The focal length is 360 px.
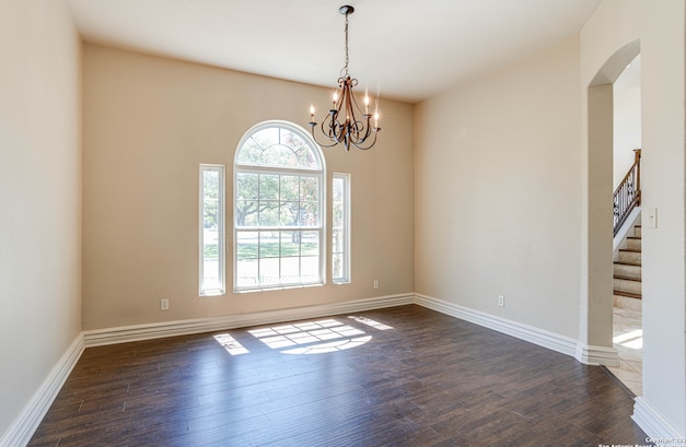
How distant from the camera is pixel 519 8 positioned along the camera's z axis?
2965mm

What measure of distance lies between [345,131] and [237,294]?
245cm

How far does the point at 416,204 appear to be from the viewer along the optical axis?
555 cm

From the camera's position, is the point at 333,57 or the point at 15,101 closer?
the point at 15,101

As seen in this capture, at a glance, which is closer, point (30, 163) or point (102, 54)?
point (30, 163)

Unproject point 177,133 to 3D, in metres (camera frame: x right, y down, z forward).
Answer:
(-1.83, -0.99, 3.98)

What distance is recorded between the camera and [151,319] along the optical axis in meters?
3.87

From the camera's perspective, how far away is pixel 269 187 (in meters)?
4.54

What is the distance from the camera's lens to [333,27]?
3.27 m

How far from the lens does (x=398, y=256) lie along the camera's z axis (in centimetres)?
545

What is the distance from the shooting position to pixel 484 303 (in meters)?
4.41

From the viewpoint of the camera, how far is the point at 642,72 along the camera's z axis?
2.30 metres

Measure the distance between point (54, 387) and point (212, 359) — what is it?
45.0 inches

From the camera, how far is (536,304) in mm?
3798

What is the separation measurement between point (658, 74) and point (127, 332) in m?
4.85

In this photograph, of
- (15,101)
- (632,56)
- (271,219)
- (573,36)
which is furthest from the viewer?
(271,219)

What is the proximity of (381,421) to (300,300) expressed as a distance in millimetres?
2522

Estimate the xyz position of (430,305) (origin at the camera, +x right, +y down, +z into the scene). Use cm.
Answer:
(127, 119, 523)

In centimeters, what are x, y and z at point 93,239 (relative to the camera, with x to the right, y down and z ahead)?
(-251, 17, 361)

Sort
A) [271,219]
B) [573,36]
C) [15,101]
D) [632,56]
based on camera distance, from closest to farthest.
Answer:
[15,101] < [632,56] < [573,36] < [271,219]

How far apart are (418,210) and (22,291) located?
4603 mm

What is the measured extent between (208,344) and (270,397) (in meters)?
1.39

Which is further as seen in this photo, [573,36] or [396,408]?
[573,36]
